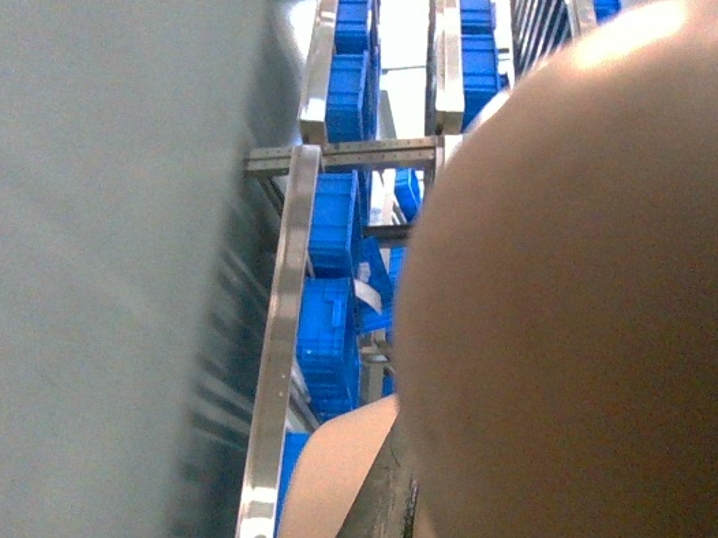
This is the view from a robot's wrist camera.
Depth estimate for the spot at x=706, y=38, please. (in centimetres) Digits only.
4.8
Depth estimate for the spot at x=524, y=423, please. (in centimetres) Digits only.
5.0
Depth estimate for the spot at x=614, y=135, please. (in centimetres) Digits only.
4.9
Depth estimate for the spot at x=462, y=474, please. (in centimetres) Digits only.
5.4
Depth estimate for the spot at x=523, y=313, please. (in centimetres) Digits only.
5.0
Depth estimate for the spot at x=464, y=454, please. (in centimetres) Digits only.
5.4
